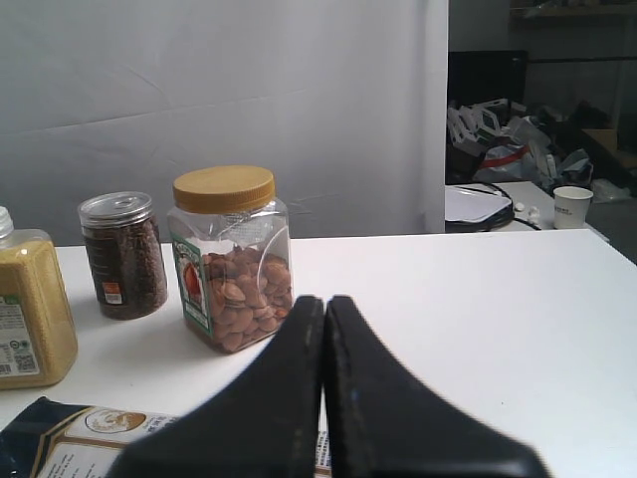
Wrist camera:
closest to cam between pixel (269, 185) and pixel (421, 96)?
pixel (269, 185)
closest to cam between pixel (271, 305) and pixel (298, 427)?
pixel (298, 427)
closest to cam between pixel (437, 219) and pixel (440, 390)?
pixel (440, 390)
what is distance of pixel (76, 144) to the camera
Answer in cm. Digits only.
90.7
